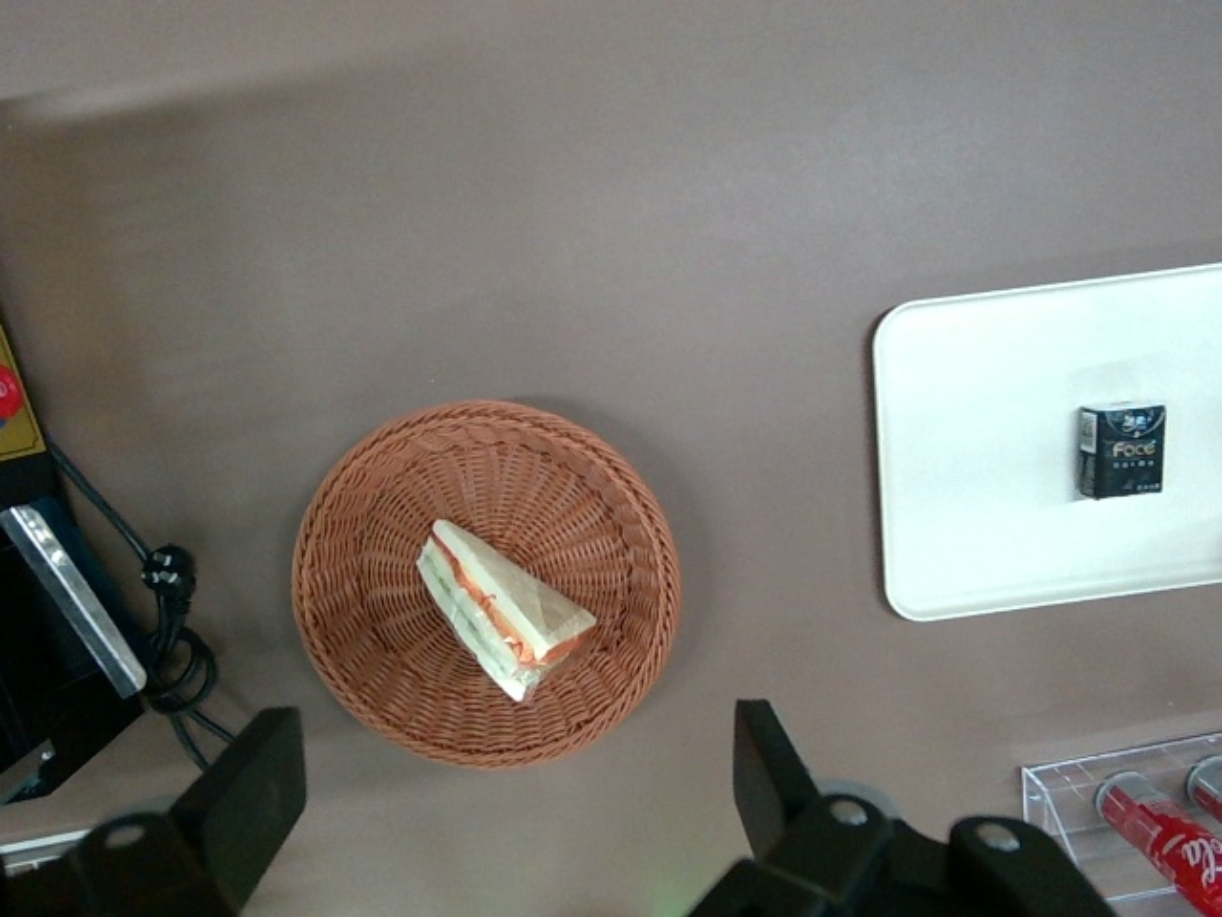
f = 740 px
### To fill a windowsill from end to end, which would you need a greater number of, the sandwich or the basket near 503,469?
the sandwich

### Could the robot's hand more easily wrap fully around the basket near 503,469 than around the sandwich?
no

